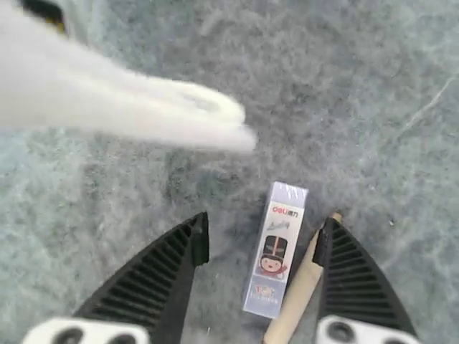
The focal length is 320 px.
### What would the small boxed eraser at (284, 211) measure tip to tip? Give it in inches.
2.4 in

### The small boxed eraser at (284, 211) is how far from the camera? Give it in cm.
14.7 cm

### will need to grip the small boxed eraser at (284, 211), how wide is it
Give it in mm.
16 mm

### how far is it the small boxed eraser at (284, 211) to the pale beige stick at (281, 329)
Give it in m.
0.056 m

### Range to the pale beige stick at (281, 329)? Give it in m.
0.152 m

